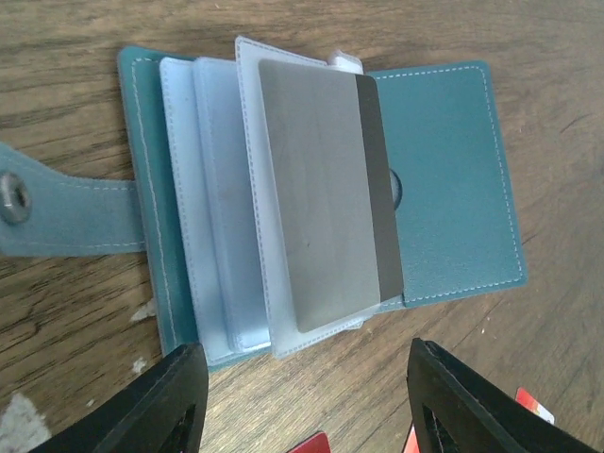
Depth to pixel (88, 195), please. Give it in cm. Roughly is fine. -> Its depth is about 10 centimeters.
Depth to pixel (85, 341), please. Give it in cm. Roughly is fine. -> Its depth is about 10 centimeters.
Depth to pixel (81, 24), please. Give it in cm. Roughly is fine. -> Its depth is about 11 centimeters.
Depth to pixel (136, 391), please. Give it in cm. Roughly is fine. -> Its depth is about 7 centimeters.
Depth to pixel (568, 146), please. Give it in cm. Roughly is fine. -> Its depth is about 31 centimeters.
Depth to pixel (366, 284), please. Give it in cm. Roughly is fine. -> Its depth is about 13 centimeters.
